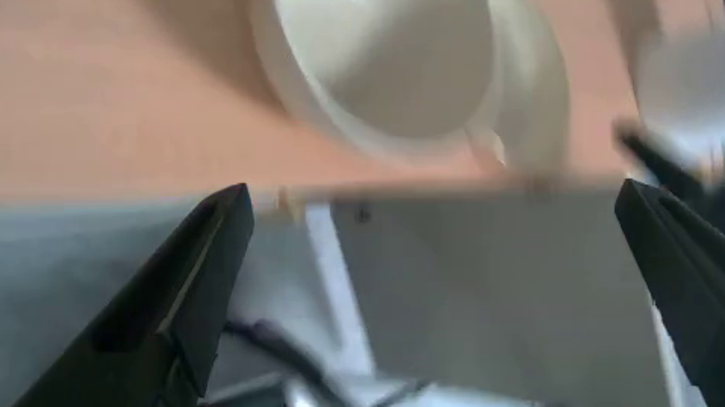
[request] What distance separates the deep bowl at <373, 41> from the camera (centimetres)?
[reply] Its depth is about 30.4 cm.
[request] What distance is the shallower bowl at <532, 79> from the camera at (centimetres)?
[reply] I'd say 41.5 cm.
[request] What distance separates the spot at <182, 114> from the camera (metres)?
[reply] Close to 0.230 m.
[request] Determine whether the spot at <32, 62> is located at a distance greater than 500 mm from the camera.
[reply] No.
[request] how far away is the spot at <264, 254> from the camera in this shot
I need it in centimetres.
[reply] I'd say 104.1 cm.
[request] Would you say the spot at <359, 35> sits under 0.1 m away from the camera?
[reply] No.
